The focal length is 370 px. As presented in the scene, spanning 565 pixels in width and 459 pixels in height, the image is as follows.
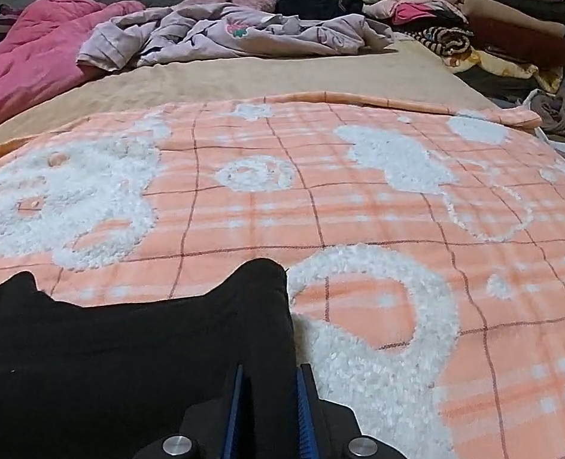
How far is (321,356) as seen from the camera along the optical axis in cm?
15.3

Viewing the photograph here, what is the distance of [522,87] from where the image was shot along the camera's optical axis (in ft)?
3.824

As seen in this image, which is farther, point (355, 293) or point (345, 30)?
point (345, 30)

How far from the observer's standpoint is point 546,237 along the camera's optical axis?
22.5cm

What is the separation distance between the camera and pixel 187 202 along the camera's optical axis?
0.839 ft

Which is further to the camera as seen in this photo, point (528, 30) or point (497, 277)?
point (528, 30)

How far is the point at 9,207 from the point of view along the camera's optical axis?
26.0cm

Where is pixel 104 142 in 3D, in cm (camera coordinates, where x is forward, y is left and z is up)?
(35.3, 18.7, 9.9)

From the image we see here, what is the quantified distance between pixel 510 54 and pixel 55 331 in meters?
1.660

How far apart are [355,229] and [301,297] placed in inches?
2.65

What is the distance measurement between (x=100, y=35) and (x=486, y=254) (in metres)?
0.878

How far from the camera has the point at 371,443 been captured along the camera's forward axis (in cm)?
7.1

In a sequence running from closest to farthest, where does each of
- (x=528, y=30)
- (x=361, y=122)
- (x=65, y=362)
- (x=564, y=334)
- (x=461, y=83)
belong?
(x=65, y=362) < (x=564, y=334) < (x=361, y=122) < (x=461, y=83) < (x=528, y=30)

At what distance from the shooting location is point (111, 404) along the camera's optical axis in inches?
4.41

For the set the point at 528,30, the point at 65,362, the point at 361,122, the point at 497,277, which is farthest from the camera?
the point at 528,30

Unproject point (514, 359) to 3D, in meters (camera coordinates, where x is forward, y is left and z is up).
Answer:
(0.145, -0.114, -0.059)

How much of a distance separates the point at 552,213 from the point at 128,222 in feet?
1.100

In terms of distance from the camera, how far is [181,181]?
27.9 centimetres

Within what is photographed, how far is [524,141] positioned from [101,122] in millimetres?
533

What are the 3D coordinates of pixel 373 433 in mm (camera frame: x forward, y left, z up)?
(121, -36, -77)

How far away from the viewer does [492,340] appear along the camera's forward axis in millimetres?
155

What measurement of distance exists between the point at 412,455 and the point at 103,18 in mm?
1487

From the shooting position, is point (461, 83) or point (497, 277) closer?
point (497, 277)
